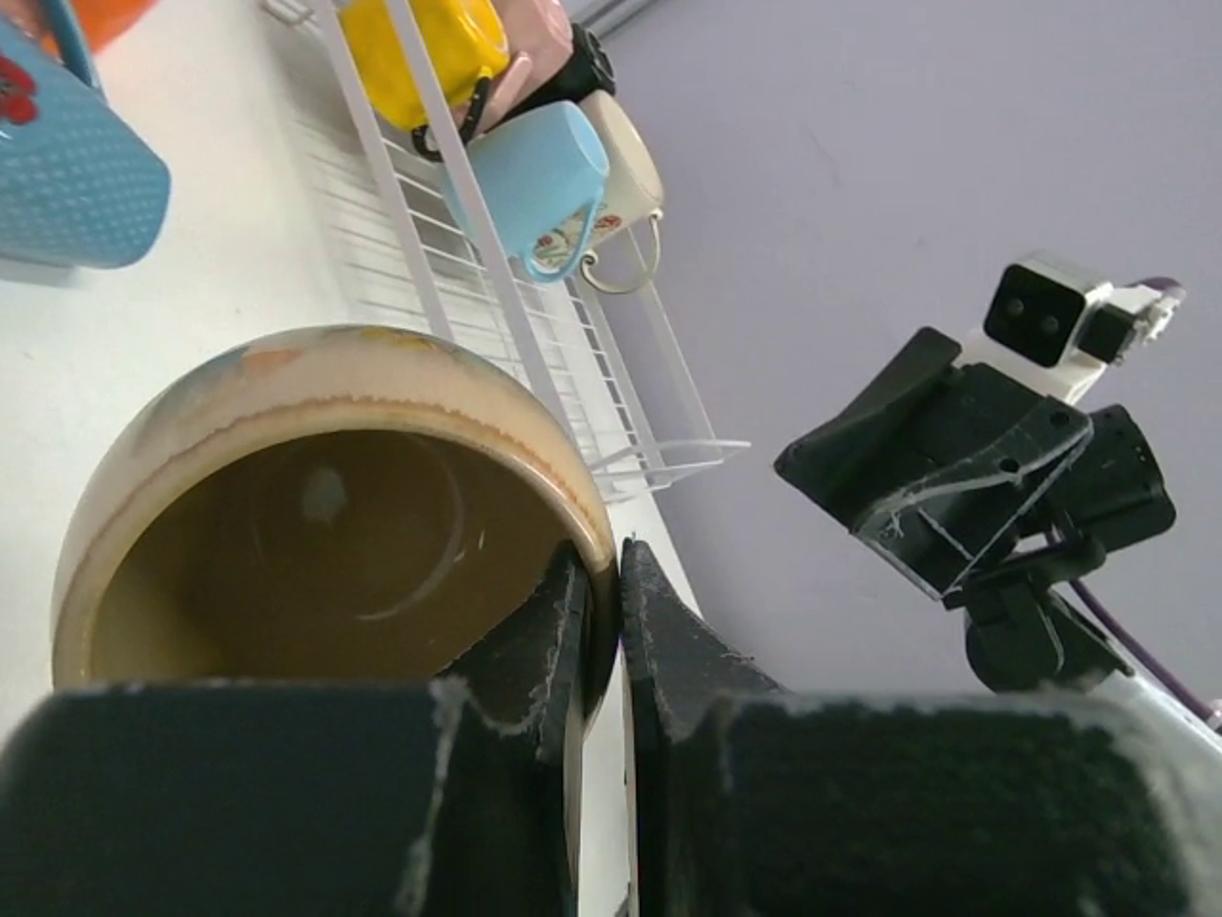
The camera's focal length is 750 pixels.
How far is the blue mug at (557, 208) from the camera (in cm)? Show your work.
Actual size ≈ 11.6 cm
Edge pixels: (522, 115), (578, 264)
Size in pixels = √((578 − 522)² + (264 − 115)²) = 159 px
Distance = focal length × actual size / size in pixels = 750 × 11.6 / 159 = 54.7 cm
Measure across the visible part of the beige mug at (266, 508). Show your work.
Actual size ≈ 8.3 cm
Edge pixels: (81, 500), (609, 525)
Size in pixels = √((609 − 81)² + (525 − 500)²) = 529 px
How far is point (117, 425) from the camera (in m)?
0.305
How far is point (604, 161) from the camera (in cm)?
53.9
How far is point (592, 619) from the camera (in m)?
0.129
